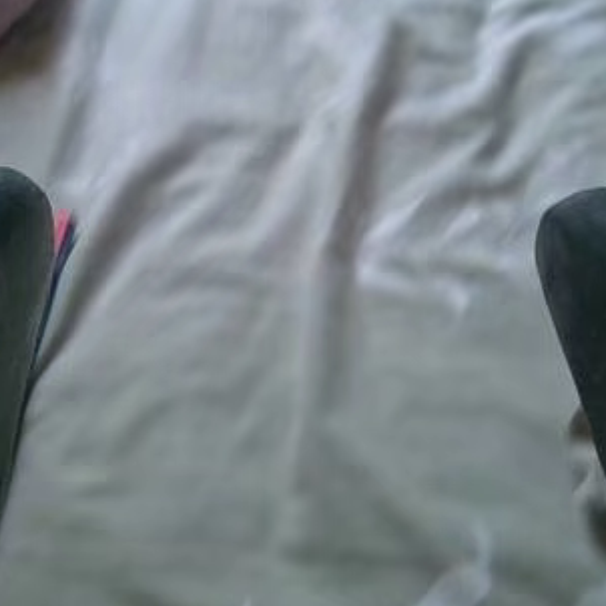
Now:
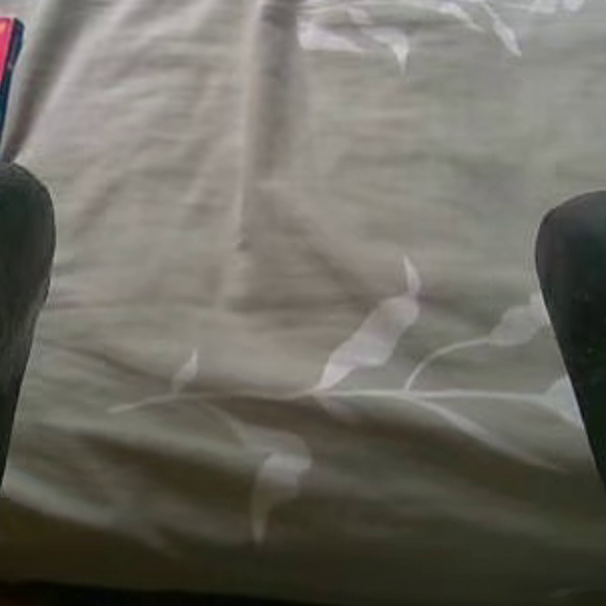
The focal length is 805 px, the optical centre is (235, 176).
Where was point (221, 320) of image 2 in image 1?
[273, 570]
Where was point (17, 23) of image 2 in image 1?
[71, 218]
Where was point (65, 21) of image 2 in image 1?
[121, 224]
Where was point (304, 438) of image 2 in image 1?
out of view
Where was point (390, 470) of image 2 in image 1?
out of view
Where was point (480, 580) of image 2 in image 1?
out of view
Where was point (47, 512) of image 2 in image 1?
out of view
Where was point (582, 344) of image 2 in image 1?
on the gripper
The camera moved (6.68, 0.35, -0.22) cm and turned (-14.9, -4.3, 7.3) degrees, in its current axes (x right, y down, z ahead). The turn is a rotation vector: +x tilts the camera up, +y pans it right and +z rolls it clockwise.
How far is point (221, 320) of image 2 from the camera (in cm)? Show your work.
Match in image 1: (273, 570)
Lens distortion: small
With the camera's turn undone = (273, 570) rotated by (14.9, 4.3, -7.3) degrees = (362, 327)
Disparity in x = 362 − 221 = 141 px
Pixels from centre = 362 − 235 = 127 px
Depth = (focal length × move right − pixels from centre × move ahead) ÷ disparity = (805 × 6.68 − 127 × (-0.22)) ÷ 141 = (5377.4 − (-27.94)) ÷ 141 = 5405.34 ÷ 141 = 38.3 cm
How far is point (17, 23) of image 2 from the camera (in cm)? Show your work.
Match in image 1: (71, 218)
Lens distortion: small
With the camera's turn undone = (71, 218) rotated by (14.9, 4.3, -7.3) degrees = (124, 24)
Disparity in x = 124 − 17 = 107 px
Pixels from centre = 124 − 235 = -111 px
Depth = (focal length × move right − pixels from centre × move ahead) ÷ disparity = (805 × 6.68 − (-111) × (-0.22)) ÷ 107 = (5377.4 − 24.42) ÷ 107 = 5352.98 ÷ 107 = 50.0 cm
